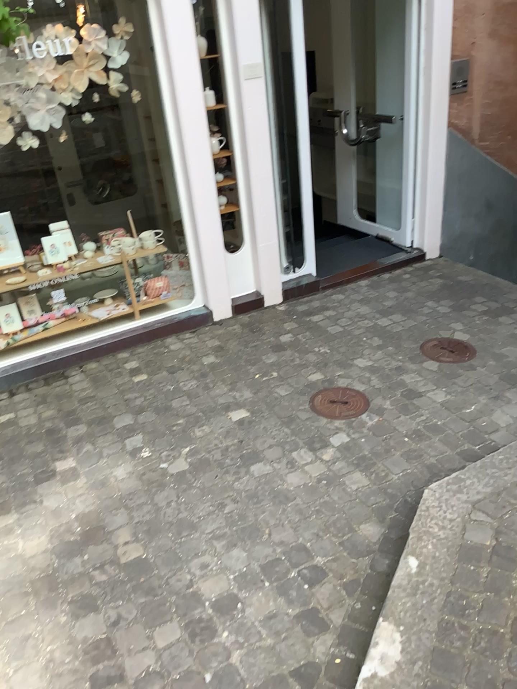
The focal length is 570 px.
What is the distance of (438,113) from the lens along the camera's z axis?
13.5 ft

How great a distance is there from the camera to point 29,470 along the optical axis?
2625 mm

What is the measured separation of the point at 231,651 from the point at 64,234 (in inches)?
113

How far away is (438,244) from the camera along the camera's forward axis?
4.70m

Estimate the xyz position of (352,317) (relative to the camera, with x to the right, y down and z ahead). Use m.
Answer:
(0.64, -0.13, 3.84)

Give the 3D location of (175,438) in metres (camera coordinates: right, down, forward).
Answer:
(-0.39, 0.49, 2.75)

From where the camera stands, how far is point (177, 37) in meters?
3.06

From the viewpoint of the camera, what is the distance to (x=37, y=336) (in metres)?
3.69

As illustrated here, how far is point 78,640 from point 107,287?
2.88 meters

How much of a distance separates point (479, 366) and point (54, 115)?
2.71 m

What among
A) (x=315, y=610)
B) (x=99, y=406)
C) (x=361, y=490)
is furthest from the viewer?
(x=99, y=406)

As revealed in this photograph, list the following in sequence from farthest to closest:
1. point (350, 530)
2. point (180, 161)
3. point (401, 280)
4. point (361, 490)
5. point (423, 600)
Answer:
point (401, 280)
point (180, 161)
point (361, 490)
point (350, 530)
point (423, 600)

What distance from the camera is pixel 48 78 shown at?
2.99 m

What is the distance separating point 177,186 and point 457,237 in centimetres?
247

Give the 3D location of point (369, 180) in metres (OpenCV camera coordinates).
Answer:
(0.93, -1.31, 4.79)

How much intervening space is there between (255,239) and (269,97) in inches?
35.4

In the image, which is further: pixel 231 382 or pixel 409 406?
pixel 231 382

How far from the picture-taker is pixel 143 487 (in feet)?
7.99

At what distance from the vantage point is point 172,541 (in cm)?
214

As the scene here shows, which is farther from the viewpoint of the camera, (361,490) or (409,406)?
(409,406)

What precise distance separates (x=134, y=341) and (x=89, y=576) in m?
1.87

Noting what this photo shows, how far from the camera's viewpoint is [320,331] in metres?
3.69

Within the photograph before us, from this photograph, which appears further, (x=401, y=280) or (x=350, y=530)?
(x=401, y=280)
